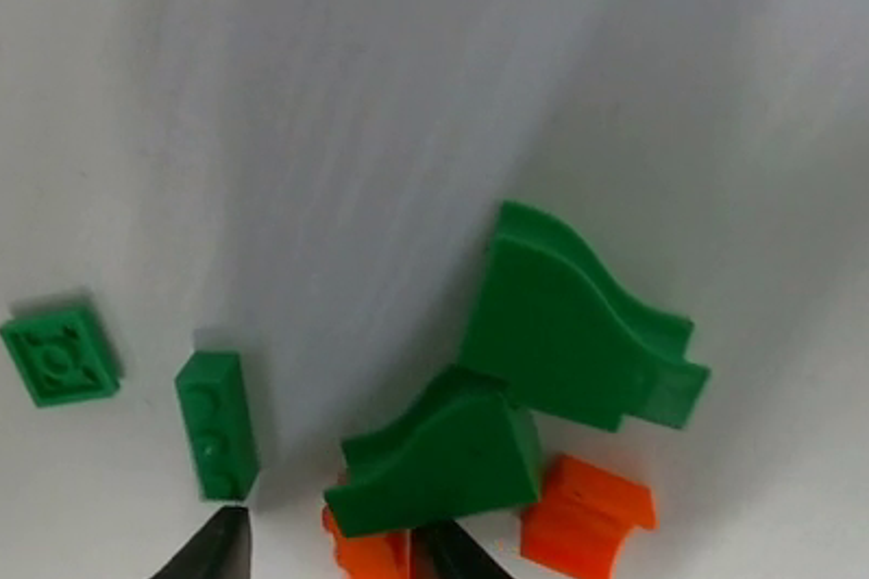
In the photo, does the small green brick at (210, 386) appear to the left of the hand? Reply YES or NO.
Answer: YES.
